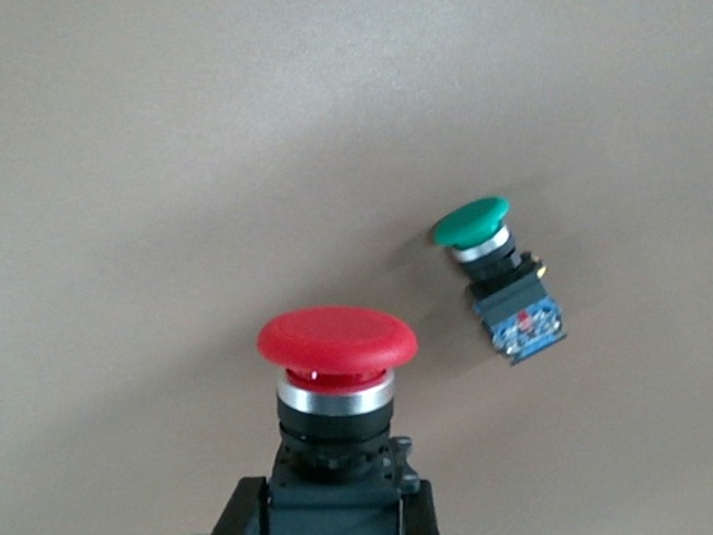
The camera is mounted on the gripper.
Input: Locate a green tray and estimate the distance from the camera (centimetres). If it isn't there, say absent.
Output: absent
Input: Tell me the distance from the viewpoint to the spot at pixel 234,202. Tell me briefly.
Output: Depth: 30.3 cm.
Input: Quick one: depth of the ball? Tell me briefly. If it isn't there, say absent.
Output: absent
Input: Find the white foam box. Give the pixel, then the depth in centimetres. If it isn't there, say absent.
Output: absent
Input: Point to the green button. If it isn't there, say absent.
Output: 494,269
